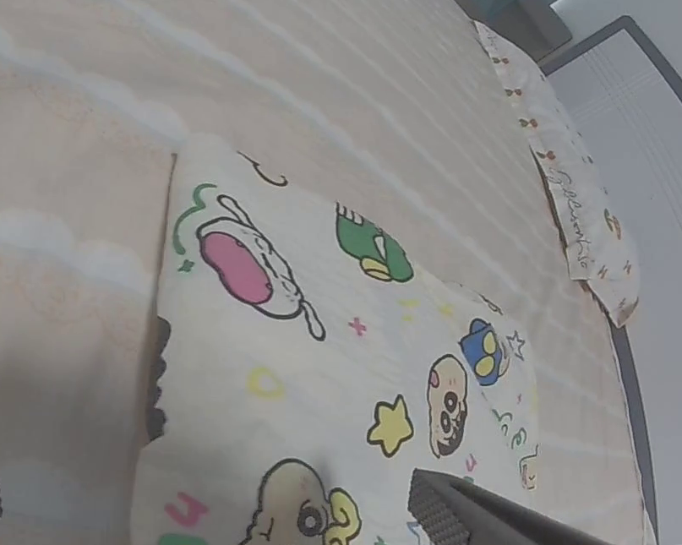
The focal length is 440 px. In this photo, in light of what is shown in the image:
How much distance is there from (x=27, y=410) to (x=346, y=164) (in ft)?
0.771

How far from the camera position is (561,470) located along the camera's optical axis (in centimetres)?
43.5

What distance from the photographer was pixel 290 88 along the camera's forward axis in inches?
10.66

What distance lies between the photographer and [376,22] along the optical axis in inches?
19.47

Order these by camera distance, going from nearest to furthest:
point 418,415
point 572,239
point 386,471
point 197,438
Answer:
point 197,438, point 386,471, point 418,415, point 572,239

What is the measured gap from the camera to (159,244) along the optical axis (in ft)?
0.506

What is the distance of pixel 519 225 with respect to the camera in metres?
0.589

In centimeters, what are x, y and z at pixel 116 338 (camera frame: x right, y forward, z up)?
(-7.2, 12.8, -2.2)

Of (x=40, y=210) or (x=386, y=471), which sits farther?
(x=386, y=471)

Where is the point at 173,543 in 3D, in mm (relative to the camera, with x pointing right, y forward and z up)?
(-37, 93, -68)

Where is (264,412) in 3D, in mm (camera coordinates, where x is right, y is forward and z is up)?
(-20, 117, -39)

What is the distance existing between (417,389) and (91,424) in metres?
0.127

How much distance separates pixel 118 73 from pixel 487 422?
0.254 meters

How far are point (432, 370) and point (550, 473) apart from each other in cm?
30.3

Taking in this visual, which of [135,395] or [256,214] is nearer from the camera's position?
[135,395]

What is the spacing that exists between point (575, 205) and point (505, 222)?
14.95 inches

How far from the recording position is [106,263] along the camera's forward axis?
5.29 inches

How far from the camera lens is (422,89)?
1.638ft

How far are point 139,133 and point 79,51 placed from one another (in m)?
0.049

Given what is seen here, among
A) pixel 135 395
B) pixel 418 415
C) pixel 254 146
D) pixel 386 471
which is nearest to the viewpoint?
pixel 135 395

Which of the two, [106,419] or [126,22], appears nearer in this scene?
[106,419]

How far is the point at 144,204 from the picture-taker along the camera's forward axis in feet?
0.510

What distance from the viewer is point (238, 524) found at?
0.330 ft
